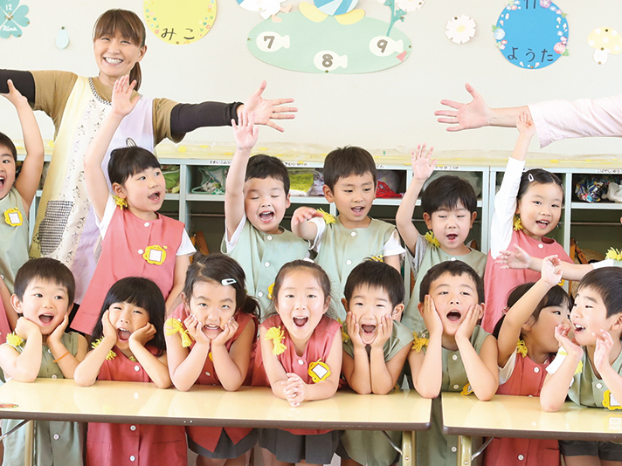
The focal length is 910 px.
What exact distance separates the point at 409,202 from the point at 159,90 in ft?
5.80

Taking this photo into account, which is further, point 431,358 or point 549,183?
point 549,183

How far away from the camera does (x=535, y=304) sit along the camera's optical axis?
2.75 metres

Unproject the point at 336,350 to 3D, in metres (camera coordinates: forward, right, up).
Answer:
(2.73, 0.08, -0.35)

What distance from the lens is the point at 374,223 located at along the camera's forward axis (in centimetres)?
333

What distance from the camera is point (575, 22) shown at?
4298mm

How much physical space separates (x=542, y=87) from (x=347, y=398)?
228cm

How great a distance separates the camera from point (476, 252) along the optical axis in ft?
11.0

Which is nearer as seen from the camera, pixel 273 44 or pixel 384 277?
pixel 384 277

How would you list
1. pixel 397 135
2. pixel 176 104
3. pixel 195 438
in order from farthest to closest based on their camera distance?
pixel 397 135
pixel 176 104
pixel 195 438

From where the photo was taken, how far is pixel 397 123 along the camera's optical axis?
4.43 m

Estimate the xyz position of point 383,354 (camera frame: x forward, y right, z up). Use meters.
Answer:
(2.77, 0.22, -0.37)

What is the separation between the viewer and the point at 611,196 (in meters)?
3.96

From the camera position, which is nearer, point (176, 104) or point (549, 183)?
point (549, 183)

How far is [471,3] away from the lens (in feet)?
14.3

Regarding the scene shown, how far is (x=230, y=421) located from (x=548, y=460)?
3.33 ft

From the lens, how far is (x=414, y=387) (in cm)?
279

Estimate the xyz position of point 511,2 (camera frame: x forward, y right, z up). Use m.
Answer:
(4.32, 0.97, 1.12)

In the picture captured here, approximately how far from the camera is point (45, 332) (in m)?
3.07

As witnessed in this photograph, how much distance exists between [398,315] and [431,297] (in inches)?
4.7

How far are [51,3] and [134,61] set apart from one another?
1.16m

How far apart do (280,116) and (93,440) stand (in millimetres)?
1280

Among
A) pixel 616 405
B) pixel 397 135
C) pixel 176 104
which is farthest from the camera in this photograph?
pixel 397 135
